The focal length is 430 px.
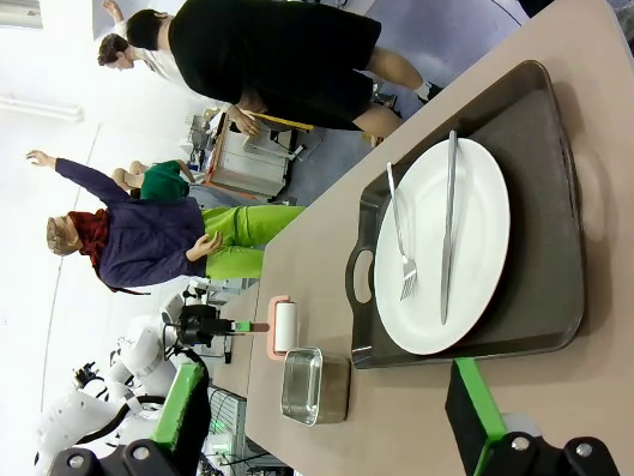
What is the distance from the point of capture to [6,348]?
12.251 feet

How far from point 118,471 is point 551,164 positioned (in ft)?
1.356

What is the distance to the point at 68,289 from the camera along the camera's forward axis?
4.267 m

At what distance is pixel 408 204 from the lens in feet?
1.896

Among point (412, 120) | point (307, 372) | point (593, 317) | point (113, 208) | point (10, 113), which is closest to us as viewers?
point (593, 317)

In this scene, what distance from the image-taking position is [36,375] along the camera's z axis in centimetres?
381.9

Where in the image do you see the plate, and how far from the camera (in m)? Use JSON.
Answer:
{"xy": [479, 249], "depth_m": 0.429}

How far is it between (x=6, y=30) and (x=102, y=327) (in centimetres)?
355.4

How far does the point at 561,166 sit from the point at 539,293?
4.76 inches

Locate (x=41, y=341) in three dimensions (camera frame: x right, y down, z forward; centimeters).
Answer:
(-299.9, 107.4, 396.2)

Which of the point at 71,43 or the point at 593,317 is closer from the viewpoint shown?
the point at 593,317

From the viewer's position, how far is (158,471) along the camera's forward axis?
0.084 m

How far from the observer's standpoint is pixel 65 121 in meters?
4.665

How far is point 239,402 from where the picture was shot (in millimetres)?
2112

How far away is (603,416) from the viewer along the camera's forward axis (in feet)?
0.868

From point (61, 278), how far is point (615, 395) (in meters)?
5.047

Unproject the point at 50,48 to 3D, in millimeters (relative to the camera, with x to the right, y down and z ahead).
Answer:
(-2994, -2143, 3920)

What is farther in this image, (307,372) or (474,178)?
(307,372)
